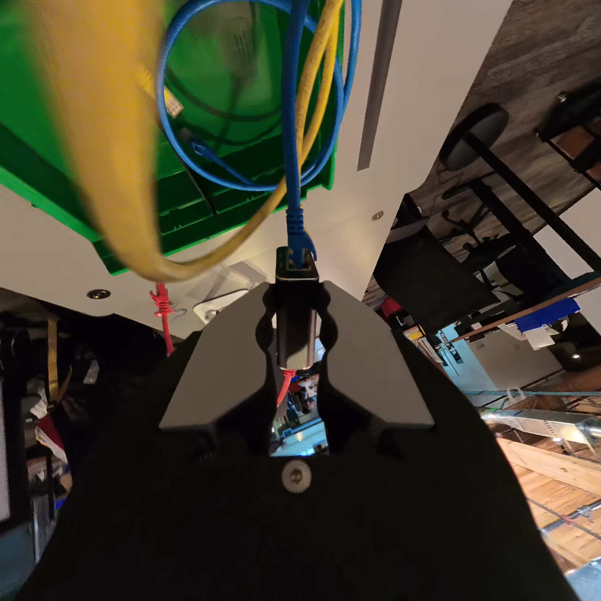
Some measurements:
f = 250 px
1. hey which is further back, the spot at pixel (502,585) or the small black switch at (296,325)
the small black switch at (296,325)
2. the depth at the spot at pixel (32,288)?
39.2 cm
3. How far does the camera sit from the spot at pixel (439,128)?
43.5 cm
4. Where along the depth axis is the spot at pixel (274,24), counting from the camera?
23.2 cm
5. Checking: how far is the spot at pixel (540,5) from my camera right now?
103.9 cm
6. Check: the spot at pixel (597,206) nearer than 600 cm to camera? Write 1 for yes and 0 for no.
1
